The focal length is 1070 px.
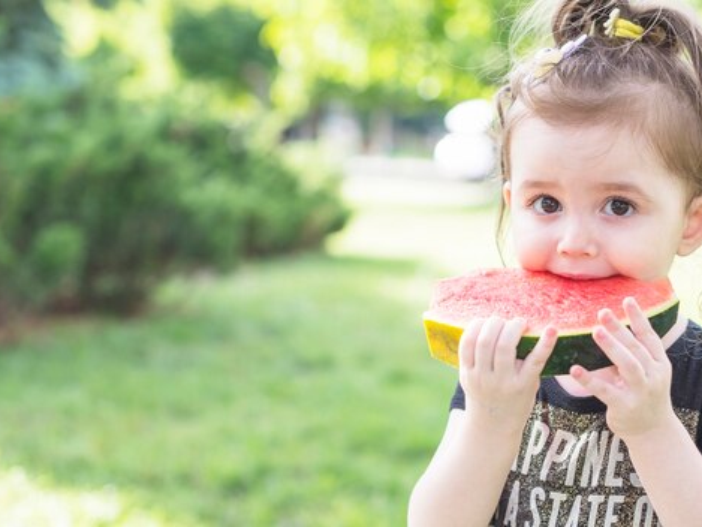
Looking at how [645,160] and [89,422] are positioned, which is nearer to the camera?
[645,160]

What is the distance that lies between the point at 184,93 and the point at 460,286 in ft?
35.8

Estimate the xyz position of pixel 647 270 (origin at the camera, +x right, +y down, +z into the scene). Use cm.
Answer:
(54, 1, 193)

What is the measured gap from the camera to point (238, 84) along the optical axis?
28138 millimetres

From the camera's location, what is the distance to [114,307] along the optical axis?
8712 mm

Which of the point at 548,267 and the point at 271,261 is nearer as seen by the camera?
the point at 548,267

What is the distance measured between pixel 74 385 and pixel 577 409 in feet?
16.4

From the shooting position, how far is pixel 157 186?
27.9ft

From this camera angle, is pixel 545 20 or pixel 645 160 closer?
pixel 645 160

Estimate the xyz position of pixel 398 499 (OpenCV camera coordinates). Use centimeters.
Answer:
(21, 102, 463)

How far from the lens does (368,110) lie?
52714 mm

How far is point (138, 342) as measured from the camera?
7.74 meters

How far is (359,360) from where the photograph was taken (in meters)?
7.37

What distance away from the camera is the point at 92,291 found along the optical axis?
28.2 feet

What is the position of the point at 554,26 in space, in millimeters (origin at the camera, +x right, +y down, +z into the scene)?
(416, -485, 2175)

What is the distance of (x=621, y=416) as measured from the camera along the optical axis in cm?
172

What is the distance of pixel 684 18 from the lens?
2.00 meters

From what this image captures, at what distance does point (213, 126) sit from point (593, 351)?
10.7 metres

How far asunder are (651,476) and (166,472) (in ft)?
11.4

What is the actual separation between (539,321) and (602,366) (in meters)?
0.17

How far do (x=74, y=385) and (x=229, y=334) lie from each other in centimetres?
186

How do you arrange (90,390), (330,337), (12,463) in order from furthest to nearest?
(330,337) > (90,390) > (12,463)

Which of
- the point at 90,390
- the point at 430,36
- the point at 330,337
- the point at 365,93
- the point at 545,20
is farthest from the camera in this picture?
the point at 365,93
